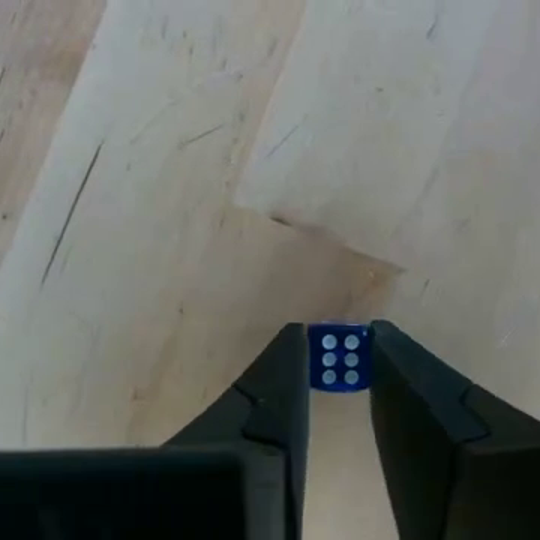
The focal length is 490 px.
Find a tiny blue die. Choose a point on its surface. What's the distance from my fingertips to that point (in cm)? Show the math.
Where the fingertips would meet: at (347, 351), depth: about 10.9 cm
Tiny blue die: at (341, 342), depth: about 10.5 cm
Ahead = object depth - fingertip depth = 10.5 - 10.9 = -0.4 cm
Right of the fingertips: about -0.2 cm
Down from the fingertips: about -0.3 cm
Total distance = sqrt(ahead^2 + right^2 + down^2) = sqrt((-0.4)^2 + (-0.2)^2 + (-0.3)^2) = 0.5 cm
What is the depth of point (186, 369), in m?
0.114
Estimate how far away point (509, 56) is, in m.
0.116
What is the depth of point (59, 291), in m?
0.116
